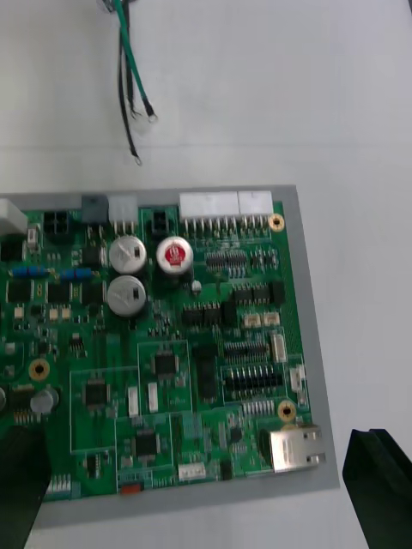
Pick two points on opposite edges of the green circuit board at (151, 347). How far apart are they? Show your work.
Physical span ~ 13.8 cm
Opposite edges: (146, 208), (158, 487)
Span in the image = sqrt((158 - 146)**2 + (487 - 208)**2) = 279 px
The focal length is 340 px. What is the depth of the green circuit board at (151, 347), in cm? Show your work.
Distance from the camera = focal length * physical span / span in the image = 340 * 13.8 / 279 = 16.8 cm
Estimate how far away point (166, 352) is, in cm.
17.0
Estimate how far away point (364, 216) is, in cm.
35.4
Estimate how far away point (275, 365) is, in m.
0.172
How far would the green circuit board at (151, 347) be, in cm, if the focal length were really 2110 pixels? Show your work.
Distance from the camera = focal length * physical span / span in the image = 2110 * 13.8 / 279 = 104.4 cm
